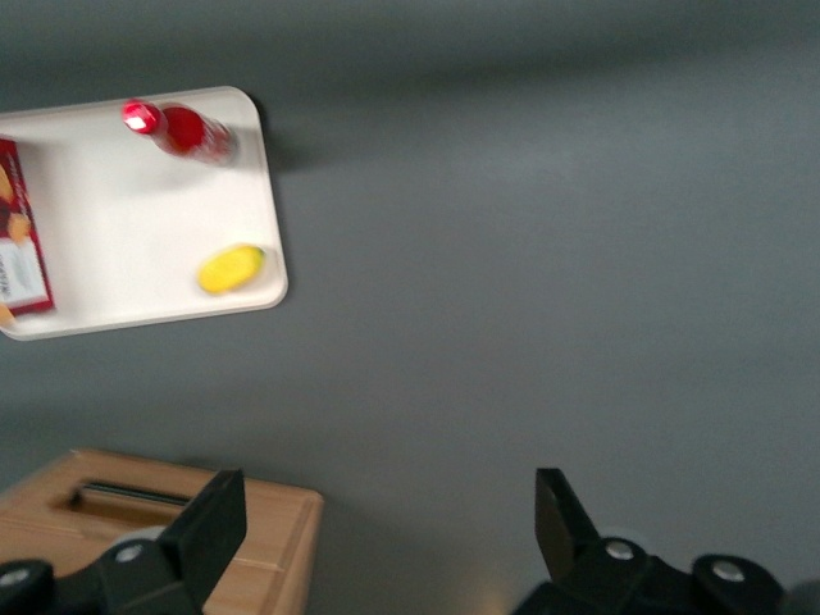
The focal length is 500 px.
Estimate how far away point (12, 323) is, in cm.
61.7
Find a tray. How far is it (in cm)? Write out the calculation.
Location: (128, 204)
Opposite edges: (36, 224), (272, 193)
Span in pixels = √((272 - 36)² + (224 - 193)²) = 238 px
Real span ≈ 29.1 cm
Depth = focal length · real span / span in pixels = 500 · 29.1 / 238 = 61.1 cm
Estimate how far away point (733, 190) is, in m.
0.63
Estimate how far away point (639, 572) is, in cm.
8.8
